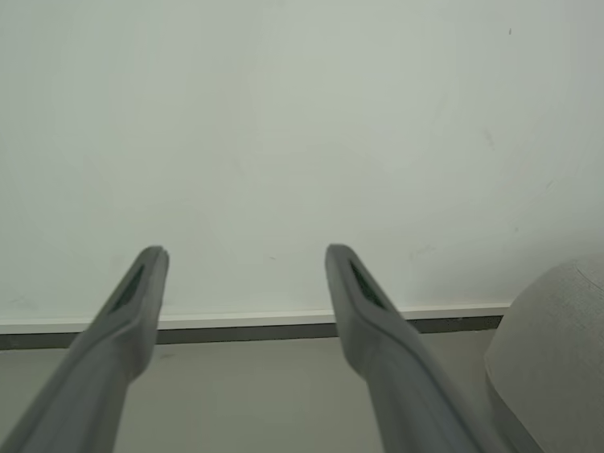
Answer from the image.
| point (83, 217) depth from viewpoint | 594 millimeters |
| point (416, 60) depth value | 621 millimeters |
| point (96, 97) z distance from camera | 520 millimeters |
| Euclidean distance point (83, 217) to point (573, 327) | 710 millimeters |
